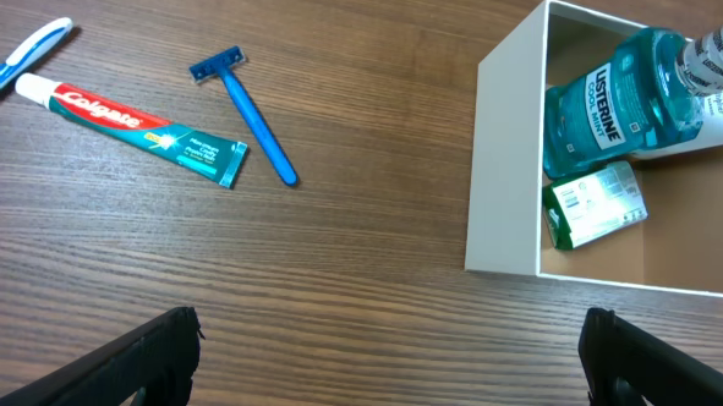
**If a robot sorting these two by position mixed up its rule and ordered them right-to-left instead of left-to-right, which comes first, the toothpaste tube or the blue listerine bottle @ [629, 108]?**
the blue listerine bottle

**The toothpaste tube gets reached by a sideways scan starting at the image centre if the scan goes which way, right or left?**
left

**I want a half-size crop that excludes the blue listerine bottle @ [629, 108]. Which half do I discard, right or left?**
right

